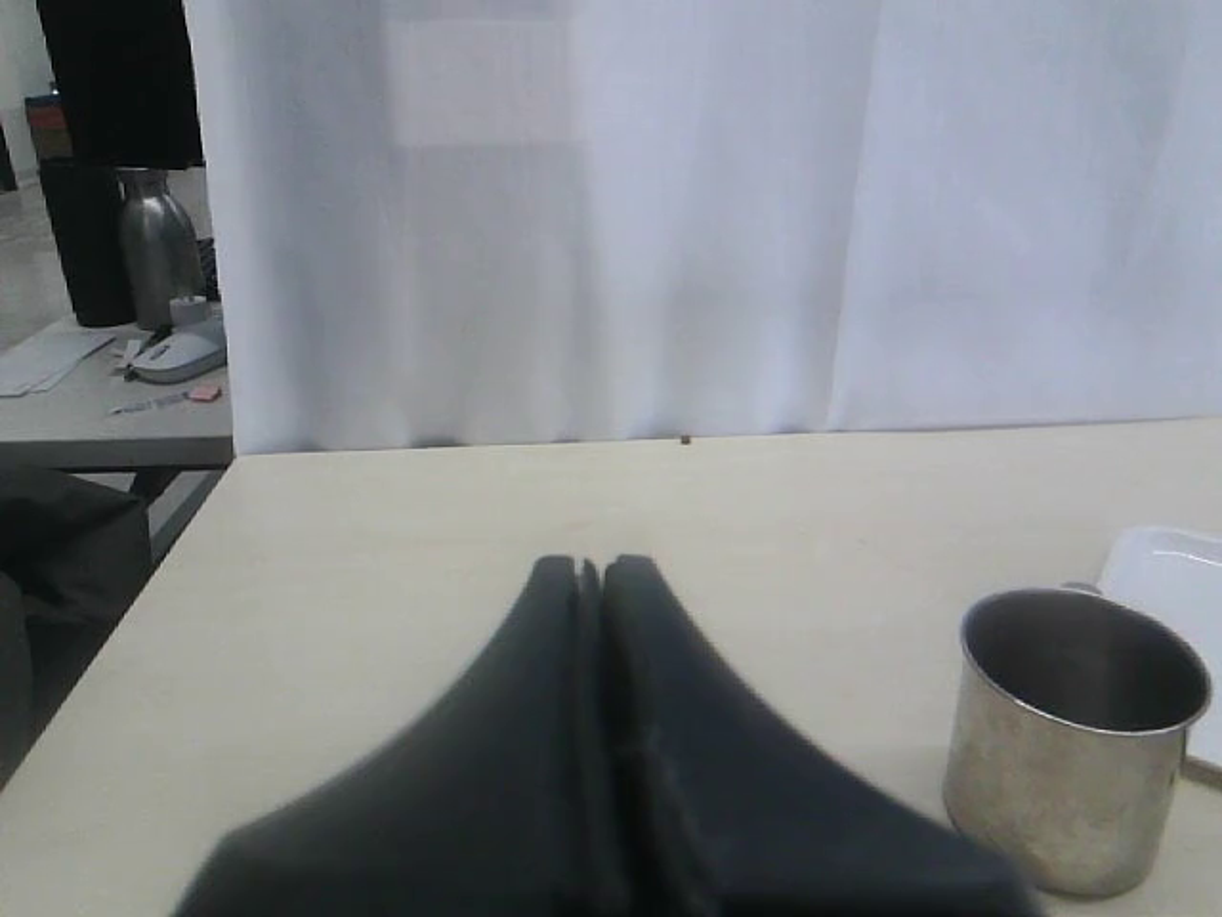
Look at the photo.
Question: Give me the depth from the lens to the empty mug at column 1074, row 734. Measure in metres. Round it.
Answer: Around 0.32 m

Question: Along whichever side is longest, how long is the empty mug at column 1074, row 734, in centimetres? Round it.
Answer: Around 10 cm

